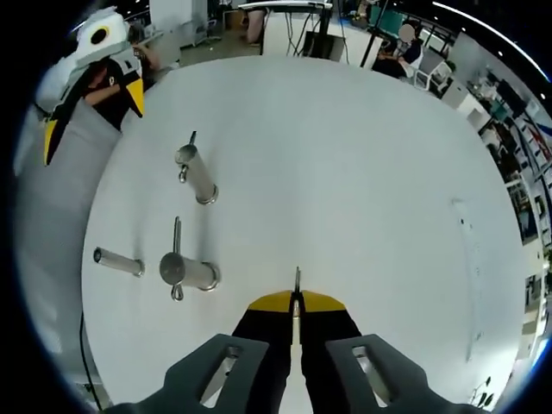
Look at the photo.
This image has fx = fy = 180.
### What's the camera depth reading for the point at (x=335, y=241)?
17.4 centimetres

### What's the camera depth reading for the point at (x=285, y=304)?
9.1 centimetres

### What's the camera depth reading for the point at (x=216, y=304)?
14.0 centimetres

### What's the camera depth reading for the point at (x=400, y=322)?
14.3 centimetres

### What's the camera depth reading for the point at (x=367, y=134)?
24.5 centimetres

### What's the camera depth reading for the point at (x=281, y=143)?
21.8 centimetres

### How far into the scene is the point at (x=379, y=93), counting from the camera?
32.1 centimetres

